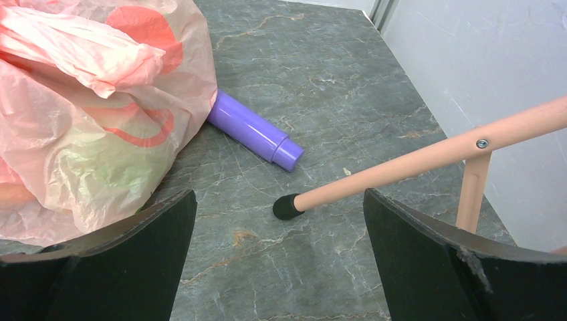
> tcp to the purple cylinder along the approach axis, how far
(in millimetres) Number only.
118
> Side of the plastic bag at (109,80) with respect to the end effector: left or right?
left
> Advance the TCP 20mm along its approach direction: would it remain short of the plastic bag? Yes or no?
yes
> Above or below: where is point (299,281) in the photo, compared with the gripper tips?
below
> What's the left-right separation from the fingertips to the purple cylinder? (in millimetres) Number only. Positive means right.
-41
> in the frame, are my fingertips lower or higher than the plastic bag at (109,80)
lower
